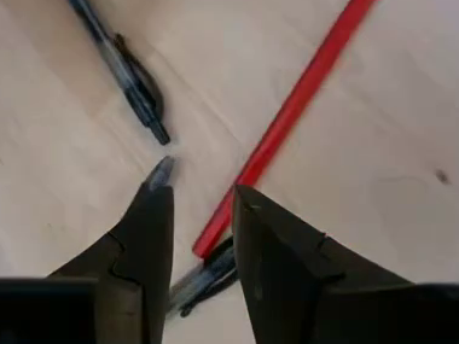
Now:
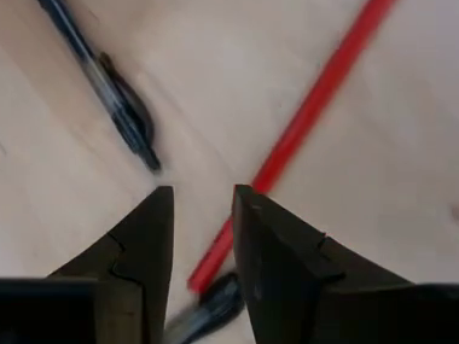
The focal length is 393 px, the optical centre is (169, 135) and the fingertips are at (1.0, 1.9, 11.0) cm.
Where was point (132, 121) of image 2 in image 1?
[143, 97]
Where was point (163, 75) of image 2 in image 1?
[174, 56]
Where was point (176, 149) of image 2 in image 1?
[185, 123]
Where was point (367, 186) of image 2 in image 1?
[360, 154]
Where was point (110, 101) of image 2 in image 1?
[123, 79]
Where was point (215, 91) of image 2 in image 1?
[222, 69]
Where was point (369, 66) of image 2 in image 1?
[362, 46]
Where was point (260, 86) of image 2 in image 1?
[263, 64]
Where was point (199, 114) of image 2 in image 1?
[207, 90]
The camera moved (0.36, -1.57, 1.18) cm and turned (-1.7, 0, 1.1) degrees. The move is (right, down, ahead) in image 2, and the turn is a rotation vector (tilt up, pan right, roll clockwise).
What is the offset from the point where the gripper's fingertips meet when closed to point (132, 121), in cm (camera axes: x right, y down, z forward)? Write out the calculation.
Match in image 1: (143, 97)
Lens distortion: small
With the camera's turn undone = (143, 97) rotated by (1.7, 0, -1.1) degrees = (142, 86)
Parallax in y = 86 - 121 = -35 px
Pixels from centre = 86 - 135 = -49 px
Depth = (focal length * move down - pixels from centre * move ahead) / parallax = (393 * (-1.57) - (-49) * 1.18) / (-35) = (-617.01 - (-57.82)) / (-35) = -559.19 / (-35) = 16.0 cm
Right of the camera = (x - centre x) * depth / focal length = (132 - 169) * 16.0 / 393 = -1.5 cm
Down from the camera = (y - centre y) * depth / focal length = (121 - 135) * 16.0 / 393 = -0.6 cm
Offset = (right, down, depth) - fingertips = (-1.5, -0.6, 16.0) - (1.0, 1.9, 11.0) = (-2.5, -2.5, 5.0) cm
Between the fingers? no
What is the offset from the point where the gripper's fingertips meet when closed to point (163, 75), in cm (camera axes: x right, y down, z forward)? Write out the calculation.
Match in image 1: (174, 56)
Lens distortion: small
With the camera's turn undone = (174, 56) rotated by (1.7, 0, -1.1) degrees = (172, 44)
Parallax in y = 44 - 75 = -31 px
Pixels from centre = 44 - 135 = -91 px
Depth = (focal length * move down - pixels from centre * move ahead) / parallax = (393 * (-1.57) - (-91) * 1.18) / (-31) = (-617.01 - (-107.38)) / (-31) = -509.63 / (-31) = 16.4 cm
Right of the camera = (x - centre x) * depth / focal length = (163 - 169) * 16.4 / 393 = -0.3 cm
Down from the camera = (y - centre y) * depth / focal length = (75 - 135) * 16.4 / 393 = -2.5 cm
Offset = (right, down, depth) - fingertips = (-0.3, -2.5, 16.4) - (1.0, 1.9, 11.0) = (-1.3, -4.4, 5.4) cm
Between the fingers? no
